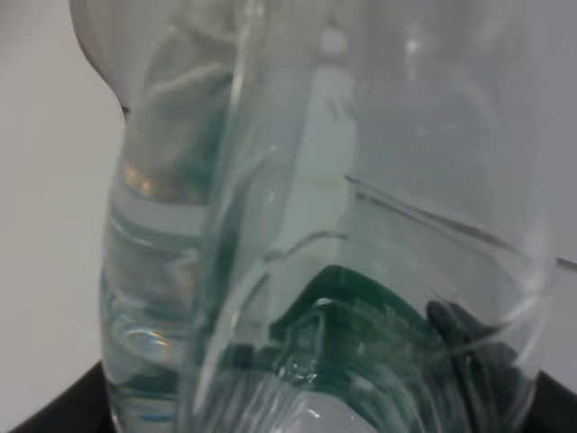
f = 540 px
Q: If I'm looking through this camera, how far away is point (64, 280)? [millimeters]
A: Roughly 277 mm.
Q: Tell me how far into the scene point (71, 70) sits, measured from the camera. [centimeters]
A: Somewhere near 23.3 cm.
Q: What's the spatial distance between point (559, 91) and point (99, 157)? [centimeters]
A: 20.8 cm or so.
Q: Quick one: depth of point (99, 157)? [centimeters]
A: About 27.1 cm from the camera.
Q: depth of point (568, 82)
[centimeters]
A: It's about 21.1 cm away.
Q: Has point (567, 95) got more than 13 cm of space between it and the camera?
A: Yes
